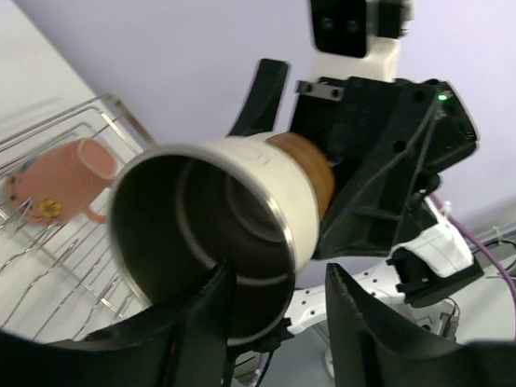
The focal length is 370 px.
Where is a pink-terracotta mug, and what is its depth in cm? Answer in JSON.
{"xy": [58, 183], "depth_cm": 39.2}
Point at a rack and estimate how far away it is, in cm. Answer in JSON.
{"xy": [62, 290], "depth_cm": 44.9}
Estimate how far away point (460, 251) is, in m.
0.489
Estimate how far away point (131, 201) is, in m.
0.143
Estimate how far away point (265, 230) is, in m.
0.190
